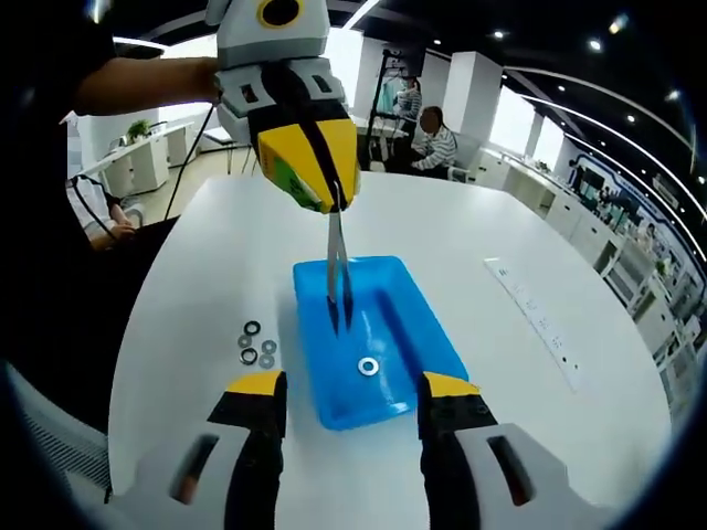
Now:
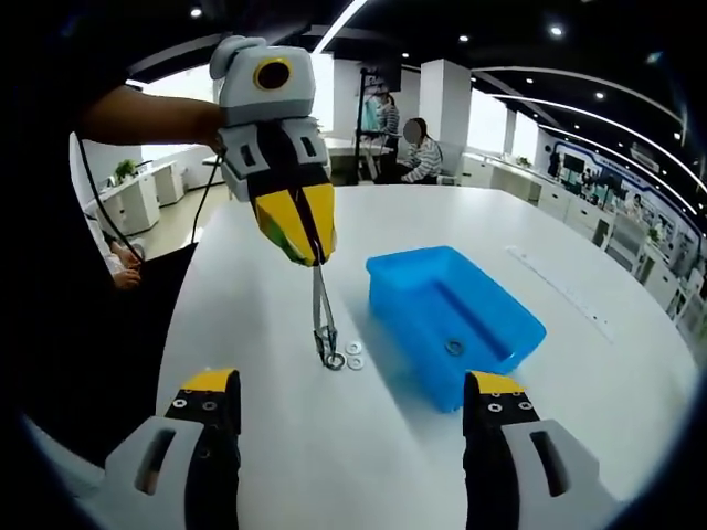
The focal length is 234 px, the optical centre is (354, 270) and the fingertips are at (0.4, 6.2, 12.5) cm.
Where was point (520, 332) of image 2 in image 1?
[441, 363]
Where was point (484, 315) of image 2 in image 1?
[415, 338]
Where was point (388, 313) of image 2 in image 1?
[303, 320]
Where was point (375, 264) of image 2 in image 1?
[302, 270]
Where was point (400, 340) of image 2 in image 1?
[309, 350]
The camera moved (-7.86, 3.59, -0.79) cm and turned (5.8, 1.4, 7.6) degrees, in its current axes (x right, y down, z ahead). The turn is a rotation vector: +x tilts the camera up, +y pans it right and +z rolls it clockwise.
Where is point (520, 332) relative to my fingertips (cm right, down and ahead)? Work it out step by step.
In image 1: (441, 363)
Lens distortion: too large to triangulate
Depth ≈ 18.5 cm
Right of the camera ≈ 16.7 cm
Down from the camera ≈ 6.3 cm
Offset = (right, down, depth) − fingertips = (16.7, 6.3, 18.5) − (0.4, 6.2, 12.5) = (16.3, 0.1, 6.0) cm
Is that point where the fingertips would close? no
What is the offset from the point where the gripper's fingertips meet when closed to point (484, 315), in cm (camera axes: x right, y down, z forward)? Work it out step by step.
In image 1: (415, 338)
Lens distortion: too large to triangulate
Depth ≈ 23.2 cm
Right of the camera ≈ 14.7 cm
Down from the camera ≈ 5.1 cm
Offset = (right, down, depth) − fingertips = (14.7, 5.1, 23.2) − (0.4, 6.2, 12.5) = (14.3, -1.1, 10.7) cm
Is that point where the fingertips would close? no
